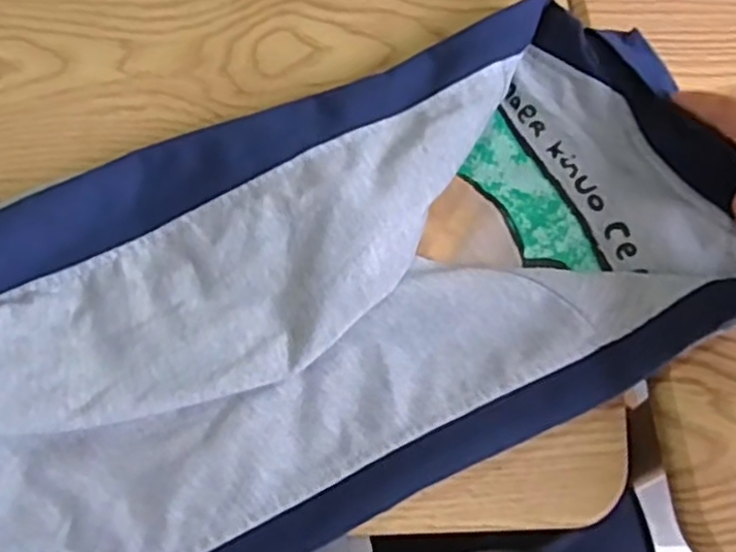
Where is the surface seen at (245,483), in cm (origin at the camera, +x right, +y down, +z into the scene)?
(-6.1, 9.9, 35.6)

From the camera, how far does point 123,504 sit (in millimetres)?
350

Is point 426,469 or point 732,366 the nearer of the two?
point 426,469

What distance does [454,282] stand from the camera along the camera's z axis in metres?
0.382

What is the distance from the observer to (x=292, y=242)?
376mm

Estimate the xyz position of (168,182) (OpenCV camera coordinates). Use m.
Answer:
(-0.112, -0.053, 0.388)

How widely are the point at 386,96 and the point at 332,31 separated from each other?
0.257 ft

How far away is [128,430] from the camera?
1.184 ft

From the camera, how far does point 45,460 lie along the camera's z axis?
347mm

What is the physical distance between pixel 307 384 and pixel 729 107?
0.261 meters

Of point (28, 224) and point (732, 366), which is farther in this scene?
point (732, 366)

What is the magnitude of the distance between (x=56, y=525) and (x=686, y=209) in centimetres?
36.9

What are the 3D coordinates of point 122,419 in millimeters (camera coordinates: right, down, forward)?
(-120, 68, 345)

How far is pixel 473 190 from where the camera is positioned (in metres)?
0.424

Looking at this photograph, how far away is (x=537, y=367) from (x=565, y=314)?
0.104ft

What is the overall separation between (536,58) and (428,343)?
0.201 m

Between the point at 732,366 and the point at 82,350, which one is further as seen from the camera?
the point at 732,366

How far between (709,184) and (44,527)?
393 millimetres

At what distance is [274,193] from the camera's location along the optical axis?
381 mm

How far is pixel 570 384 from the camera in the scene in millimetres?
382

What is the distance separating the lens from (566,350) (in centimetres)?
38.6
